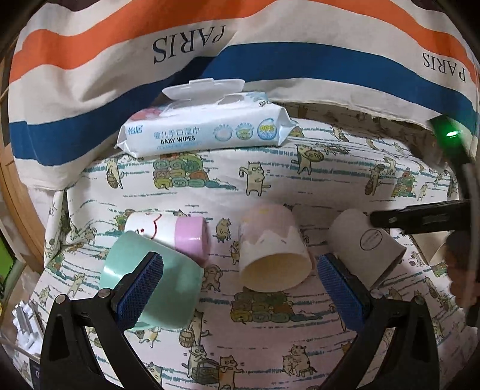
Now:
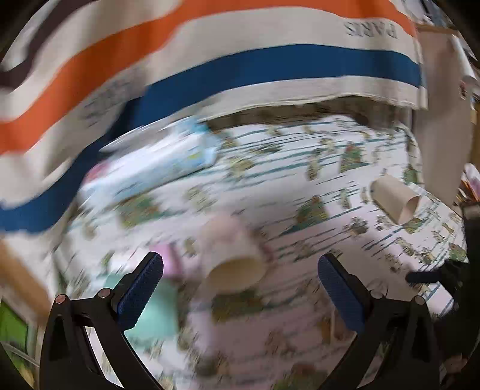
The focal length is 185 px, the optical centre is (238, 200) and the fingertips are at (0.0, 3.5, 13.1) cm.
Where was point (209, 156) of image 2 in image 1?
[281, 135]
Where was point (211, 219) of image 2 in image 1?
[259, 205]
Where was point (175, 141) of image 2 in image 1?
[250, 106]
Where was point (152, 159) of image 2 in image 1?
[220, 116]
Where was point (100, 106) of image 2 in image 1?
[172, 46]
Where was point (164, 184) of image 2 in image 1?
[222, 149]
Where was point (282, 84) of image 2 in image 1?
[362, 90]
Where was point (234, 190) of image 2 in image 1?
[295, 180]
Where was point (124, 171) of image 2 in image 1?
[182, 119]
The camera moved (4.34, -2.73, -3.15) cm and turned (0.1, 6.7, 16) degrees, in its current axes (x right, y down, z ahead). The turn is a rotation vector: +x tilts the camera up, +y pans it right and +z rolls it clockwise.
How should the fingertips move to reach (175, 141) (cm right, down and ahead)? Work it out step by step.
Match in image 1: (250, 106)
Lens distortion: too large to triangulate
Depth ≈ 22.0 cm
Right of the camera ≈ -8.3 cm
Down from the camera ≈ -7.7 cm
From the fingertips = (right, down, depth) - fingertips = (-8.3, -7.7, 22.0) - (0.0, 3.5, 13.1) = (-8.3, -11.2, 8.9) cm
Is that point where the fingertips would close? no
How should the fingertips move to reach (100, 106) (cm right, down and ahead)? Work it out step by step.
Match in image 1: (172, 46)
Lens distortion: too large to triangulate
Depth ≈ 17.5 cm
Right of the camera ≈ -19.0 cm
Down from the camera ≈ -13.0 cm
From the fingertips = (right, down, depth) - fingertips = (-19.0, -13.0, 17.5) - (0.0, 3.5, 13.1) = (-19.0, -16.5, 4.4) cm
Is that point where the fingertips would close? no
